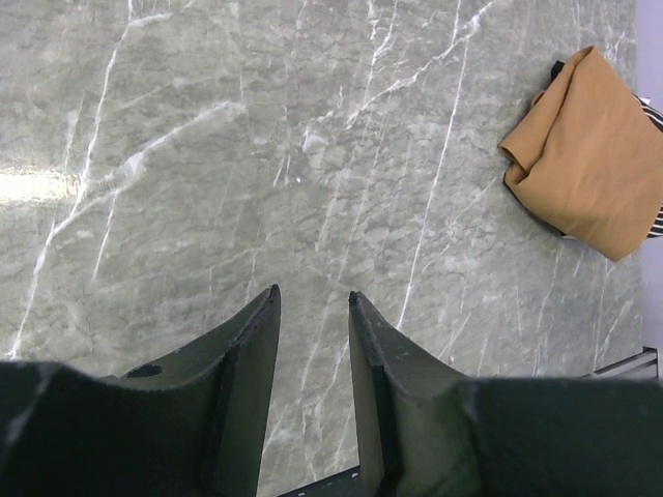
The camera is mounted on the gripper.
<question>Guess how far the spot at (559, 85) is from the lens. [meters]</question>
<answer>0.452 meters</answer>
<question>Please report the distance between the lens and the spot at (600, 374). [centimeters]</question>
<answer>57.5 centimeters</answer>
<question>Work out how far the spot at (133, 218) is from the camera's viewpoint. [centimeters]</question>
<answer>27.0 centimeters</answer>
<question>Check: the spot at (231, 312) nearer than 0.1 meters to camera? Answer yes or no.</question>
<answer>No</answer>
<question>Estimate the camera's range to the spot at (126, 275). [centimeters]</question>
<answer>26.8 centimeters</answer>
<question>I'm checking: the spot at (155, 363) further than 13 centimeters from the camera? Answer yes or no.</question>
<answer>No</answer>
